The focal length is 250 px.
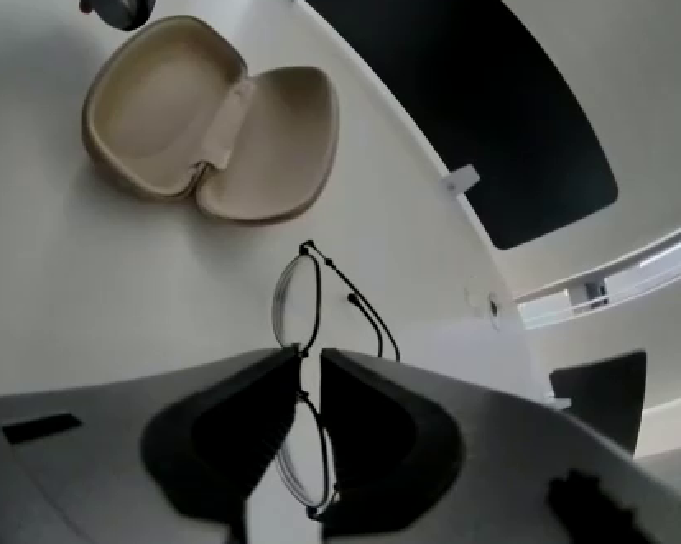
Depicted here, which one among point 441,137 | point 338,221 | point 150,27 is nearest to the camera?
point 150,27

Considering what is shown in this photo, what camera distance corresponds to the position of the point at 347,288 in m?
0.205

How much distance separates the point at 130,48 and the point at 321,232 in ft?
0.648

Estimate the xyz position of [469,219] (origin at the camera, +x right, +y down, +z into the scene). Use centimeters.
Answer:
(24.9, -9.2, 44.5)

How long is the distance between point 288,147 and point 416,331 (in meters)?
0.207

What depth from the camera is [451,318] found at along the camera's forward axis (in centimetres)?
30.0

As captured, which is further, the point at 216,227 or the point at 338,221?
the point at 338,221

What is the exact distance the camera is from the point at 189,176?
0.127 metres

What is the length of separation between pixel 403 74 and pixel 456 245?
12.15 inches

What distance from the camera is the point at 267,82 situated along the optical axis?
15.6cm

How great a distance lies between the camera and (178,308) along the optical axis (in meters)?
0.123

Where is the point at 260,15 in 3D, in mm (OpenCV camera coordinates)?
(-112, -385, 237)

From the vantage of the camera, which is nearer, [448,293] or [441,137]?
[448,293]

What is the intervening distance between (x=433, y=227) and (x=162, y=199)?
1.052 feet

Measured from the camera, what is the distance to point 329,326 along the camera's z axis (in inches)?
7.28

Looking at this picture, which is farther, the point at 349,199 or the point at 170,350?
the point at 349,199

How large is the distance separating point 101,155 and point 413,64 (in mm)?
460

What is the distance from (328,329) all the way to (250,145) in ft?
0.472

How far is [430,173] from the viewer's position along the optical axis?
15.49 inches

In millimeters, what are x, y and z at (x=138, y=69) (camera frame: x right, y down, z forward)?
(-135, -132, 98)

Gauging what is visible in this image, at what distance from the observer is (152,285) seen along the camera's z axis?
4.56 inches

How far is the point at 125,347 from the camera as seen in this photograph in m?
0.104

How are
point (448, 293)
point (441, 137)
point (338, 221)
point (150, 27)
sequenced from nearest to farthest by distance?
point (150, 27) → point (338, 221) → point (448, 293) → point (441, 137)
